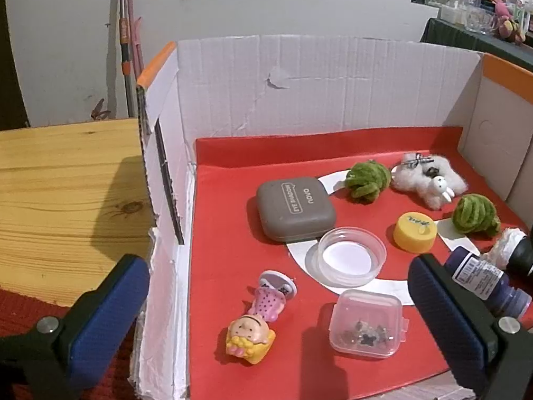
Pushed sideways the long way to the frame's border, which border does the white fluffy toy hit, left or right? Left.
If an object at the centre and the white fluffy toy were listed from left to right, would the white fluffy toy be listed before or after the centre object? After.
